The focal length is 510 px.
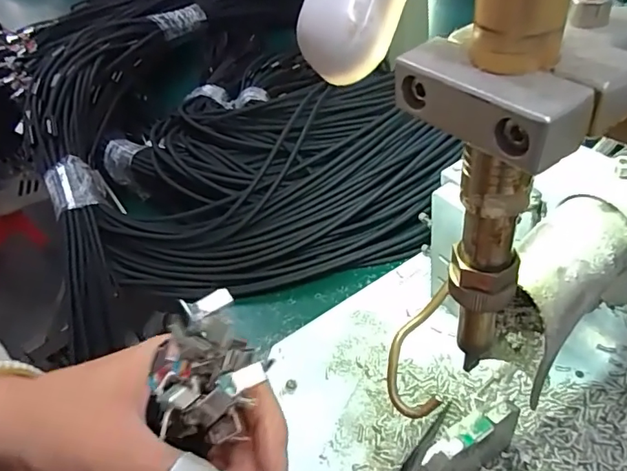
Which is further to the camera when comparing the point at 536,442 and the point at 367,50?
the point at 536,442

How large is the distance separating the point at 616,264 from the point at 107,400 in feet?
0.63

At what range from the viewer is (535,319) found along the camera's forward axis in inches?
7.52

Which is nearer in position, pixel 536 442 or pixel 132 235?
pixel 536 442

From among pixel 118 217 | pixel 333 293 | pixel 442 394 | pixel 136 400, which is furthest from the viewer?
pixel 118 217

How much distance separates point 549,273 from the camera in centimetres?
16.6

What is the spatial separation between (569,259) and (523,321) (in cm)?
3.7

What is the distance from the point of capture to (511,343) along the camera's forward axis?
0.649ft

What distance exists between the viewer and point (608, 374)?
26.5 cm

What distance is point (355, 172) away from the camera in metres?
0.38

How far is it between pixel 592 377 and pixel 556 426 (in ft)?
0.13

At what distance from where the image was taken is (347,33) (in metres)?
0.12

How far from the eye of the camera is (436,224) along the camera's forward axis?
0.27 meters

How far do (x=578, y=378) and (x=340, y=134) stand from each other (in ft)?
0.76

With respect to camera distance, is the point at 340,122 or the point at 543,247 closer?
the point at 543,247

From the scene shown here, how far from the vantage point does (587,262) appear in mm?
164

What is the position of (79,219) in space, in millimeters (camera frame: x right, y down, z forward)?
(-179, -13, 387)

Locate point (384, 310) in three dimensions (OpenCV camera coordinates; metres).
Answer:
(0.044, 0.047, 0.314)

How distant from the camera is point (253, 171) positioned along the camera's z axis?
39.0 centimetres

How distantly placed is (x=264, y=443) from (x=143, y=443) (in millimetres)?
44

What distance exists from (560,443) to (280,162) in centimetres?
26.7

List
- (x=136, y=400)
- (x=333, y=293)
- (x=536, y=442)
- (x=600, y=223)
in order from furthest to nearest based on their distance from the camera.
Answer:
(x=333, y=293) → (x=536, y=442) → (x=136, y=400) → (x=600, y=223)

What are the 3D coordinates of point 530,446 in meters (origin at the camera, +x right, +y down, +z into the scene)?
(0.103, 0.100, 0.239)
